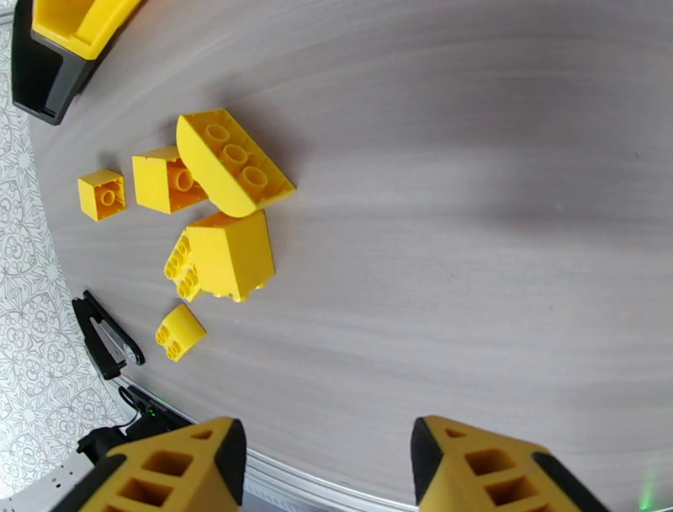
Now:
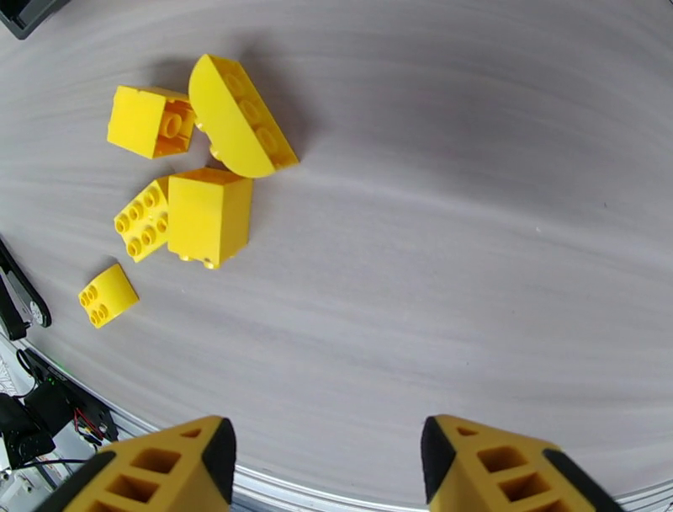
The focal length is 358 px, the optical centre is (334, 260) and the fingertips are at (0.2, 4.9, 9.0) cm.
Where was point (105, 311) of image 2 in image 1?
[177, 346]
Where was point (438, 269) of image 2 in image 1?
[454, 271]
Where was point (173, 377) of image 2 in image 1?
[249, 400]
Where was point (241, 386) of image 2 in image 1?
[304, 404]
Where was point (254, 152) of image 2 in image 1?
[237, 194]
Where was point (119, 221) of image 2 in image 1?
[167, 269]
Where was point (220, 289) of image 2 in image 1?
[265, 316]
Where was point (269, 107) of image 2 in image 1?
[259, 142]
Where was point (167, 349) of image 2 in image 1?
[238, 375]
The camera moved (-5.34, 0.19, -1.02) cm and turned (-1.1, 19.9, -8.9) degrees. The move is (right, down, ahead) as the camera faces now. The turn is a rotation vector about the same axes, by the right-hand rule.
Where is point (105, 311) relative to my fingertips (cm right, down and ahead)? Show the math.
In image 1: (177, 346)
Lens distortion: too large to triangulate
Depth ~ 21.4 cm
Right of the camera ~ -16.6 cm
Down from the camera ~ 3.7 cm
From the fingertips = (right, down, depth) - fingertips = (-16.6, 3.7, 21.4) - (0.2, 4.9, 9.0) = (-16.8, -1.2, 12.4) cm
Is that point where the fingertips would close? no
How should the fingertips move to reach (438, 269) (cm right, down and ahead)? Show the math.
In image 1: (454, 271)
Lens distortion: small
Corrected for the turn = (454, 271) rotated by (1.1, -19.9, 8.9) degrees = (323, 272)
Parallax in x = 323 - 438 = -115 px
Pixels from centre = 323 - 334 = -11 px
Depth = (focal length * move right - pixels from centre * move ahead) / parallax = (358 * (-5.34) - (-11) * (-1.02)) / (-115) = (-1911.72 - 11.22) / (-115) = -1922.94 / (-115) = 16.7 cm
Right of the camera ~ 5.1 cm
Down from the camera ~ 0.4 cm
From the fingertips = (right, down, depth) - fingertips = (5.1, 0.4, 16.7) - (0.2, 4.9, 9.0) = (4.9, -4.5, 7.7) cm
Is that point where the fingertips would close? no
